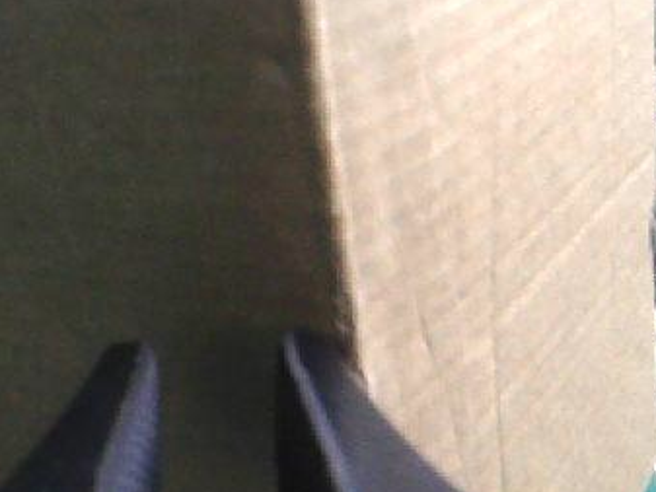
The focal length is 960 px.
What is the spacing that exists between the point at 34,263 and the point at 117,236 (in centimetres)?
1.6

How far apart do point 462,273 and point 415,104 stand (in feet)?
0.099

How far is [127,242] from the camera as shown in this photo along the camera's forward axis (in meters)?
0.125

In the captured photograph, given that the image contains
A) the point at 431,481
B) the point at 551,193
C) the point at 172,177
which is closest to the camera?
the point at 431,481

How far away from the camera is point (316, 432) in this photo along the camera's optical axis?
9.5cm

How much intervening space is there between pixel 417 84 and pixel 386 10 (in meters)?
0.013

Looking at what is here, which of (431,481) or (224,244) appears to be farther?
(224,244)

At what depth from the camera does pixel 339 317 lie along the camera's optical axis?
120mm

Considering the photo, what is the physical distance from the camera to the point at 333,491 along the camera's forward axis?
0.086m

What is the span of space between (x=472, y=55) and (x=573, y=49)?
4.2 centimetres

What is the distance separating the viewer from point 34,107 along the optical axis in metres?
0.121

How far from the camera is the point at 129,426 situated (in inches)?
3.74

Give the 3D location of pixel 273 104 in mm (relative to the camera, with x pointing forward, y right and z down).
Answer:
(110, -6, -16)

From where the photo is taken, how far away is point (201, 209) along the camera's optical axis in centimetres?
11.9

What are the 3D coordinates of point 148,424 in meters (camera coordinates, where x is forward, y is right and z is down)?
(0.094, -0.017, 0.017)

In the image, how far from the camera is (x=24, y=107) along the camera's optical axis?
0.122m

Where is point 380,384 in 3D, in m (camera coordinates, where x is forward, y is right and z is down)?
(0.129, 0.007, 0.018)

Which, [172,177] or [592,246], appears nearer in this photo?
[172,177]

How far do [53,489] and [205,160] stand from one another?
46mm

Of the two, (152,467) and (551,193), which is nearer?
(152,467)

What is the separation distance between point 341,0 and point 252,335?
0.143 feet

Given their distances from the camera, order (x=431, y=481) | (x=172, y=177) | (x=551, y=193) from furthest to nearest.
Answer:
1. (x=551, y=193)
2. (x=172, y=177)
3. (x=431, y=481)

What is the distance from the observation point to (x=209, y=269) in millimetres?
122
